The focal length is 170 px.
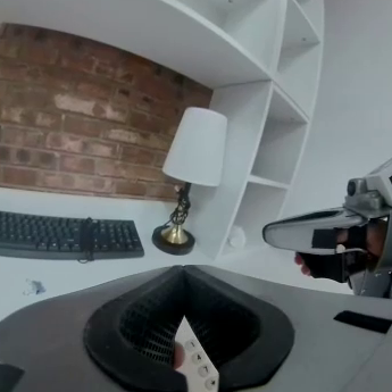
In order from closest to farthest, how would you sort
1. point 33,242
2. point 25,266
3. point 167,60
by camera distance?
1. point 25,266
2. point 33,242
3. point 167,60

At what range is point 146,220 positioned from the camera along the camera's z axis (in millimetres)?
537

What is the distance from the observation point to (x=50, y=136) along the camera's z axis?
37.2 cm

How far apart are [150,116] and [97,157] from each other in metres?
0.22

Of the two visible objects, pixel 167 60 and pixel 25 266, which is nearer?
pixel 25 266

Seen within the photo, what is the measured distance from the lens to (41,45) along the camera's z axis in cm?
25.4

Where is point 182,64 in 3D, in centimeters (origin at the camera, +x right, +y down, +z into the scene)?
(-3.0, -35.7, 39.3)

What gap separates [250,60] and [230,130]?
196 millimetres

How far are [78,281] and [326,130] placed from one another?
40.17 inches

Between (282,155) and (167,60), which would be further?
(282,155)

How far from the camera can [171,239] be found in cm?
47.7

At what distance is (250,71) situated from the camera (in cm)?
34.8

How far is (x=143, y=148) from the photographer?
0.55 meters

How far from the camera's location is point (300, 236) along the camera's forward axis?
0.522 ft

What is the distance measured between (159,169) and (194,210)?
19.7 cm

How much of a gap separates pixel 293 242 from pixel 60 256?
1.325ft

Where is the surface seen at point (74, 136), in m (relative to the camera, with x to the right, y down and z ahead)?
(-0.351, -0.169, 0.412)

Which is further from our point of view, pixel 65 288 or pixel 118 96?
pixel 118 96

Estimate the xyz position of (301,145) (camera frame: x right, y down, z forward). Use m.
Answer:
(0.382, -0.172, 0.563)

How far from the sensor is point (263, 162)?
67.5cm

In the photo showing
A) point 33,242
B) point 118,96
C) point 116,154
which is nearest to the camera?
point 33,242

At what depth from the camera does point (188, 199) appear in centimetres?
47.8

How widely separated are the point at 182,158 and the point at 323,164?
69.0 centimetres
